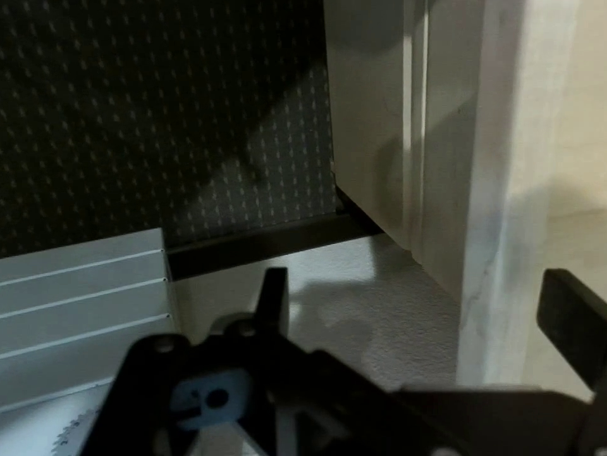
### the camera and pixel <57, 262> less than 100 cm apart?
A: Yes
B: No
A

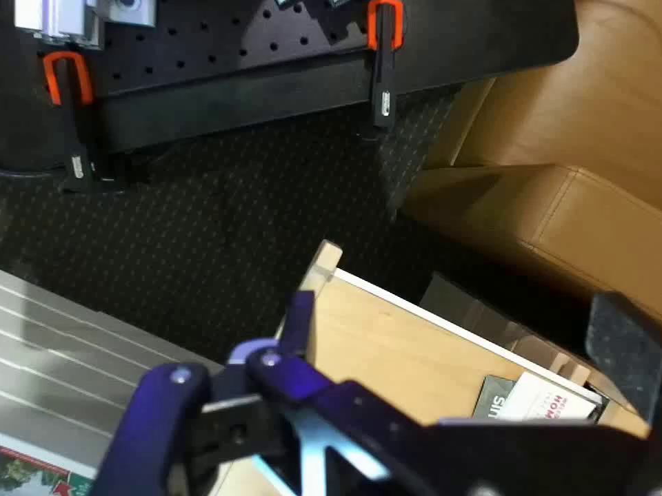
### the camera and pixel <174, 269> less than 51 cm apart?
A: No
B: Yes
A

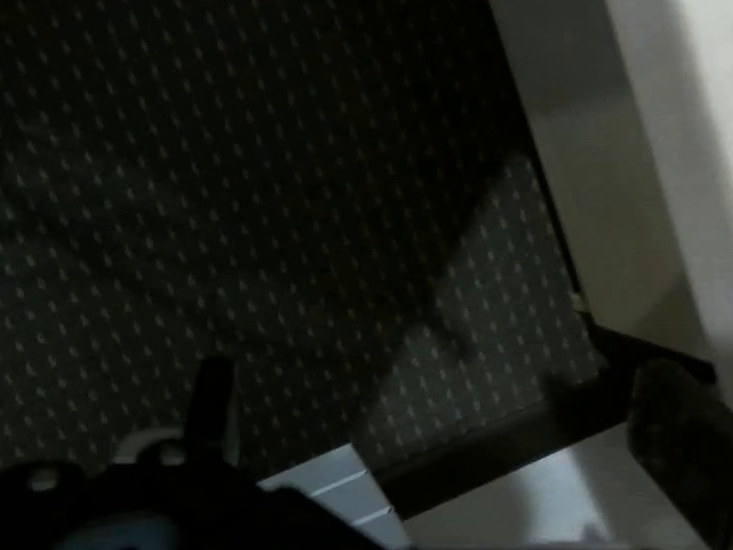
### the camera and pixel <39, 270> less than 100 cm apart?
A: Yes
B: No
A

